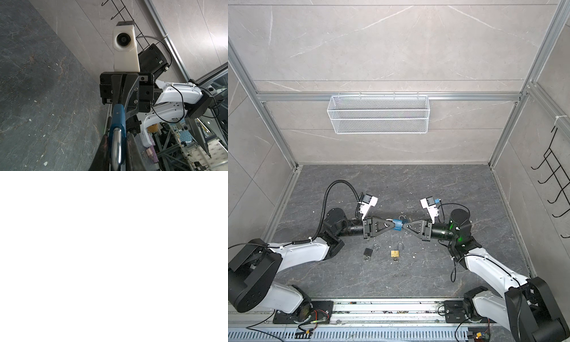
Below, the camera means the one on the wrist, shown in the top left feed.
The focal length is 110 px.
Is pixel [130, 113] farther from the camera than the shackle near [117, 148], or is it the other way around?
pixel [130, 113]
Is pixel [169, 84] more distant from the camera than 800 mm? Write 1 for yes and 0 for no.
0
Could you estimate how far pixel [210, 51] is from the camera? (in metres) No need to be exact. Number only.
0.60
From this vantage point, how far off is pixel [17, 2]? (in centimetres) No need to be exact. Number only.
44
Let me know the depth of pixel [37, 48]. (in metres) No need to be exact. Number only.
0.40
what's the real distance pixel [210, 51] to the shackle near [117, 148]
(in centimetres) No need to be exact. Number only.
81
